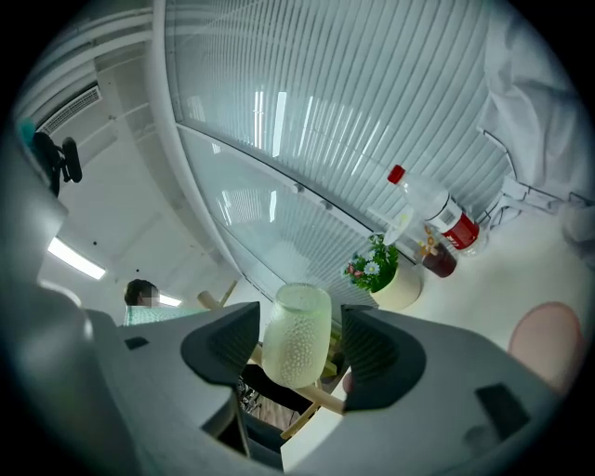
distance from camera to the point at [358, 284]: 35.2cm
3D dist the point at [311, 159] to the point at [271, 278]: 147.6cm
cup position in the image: [298, 336]
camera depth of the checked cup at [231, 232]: not in view
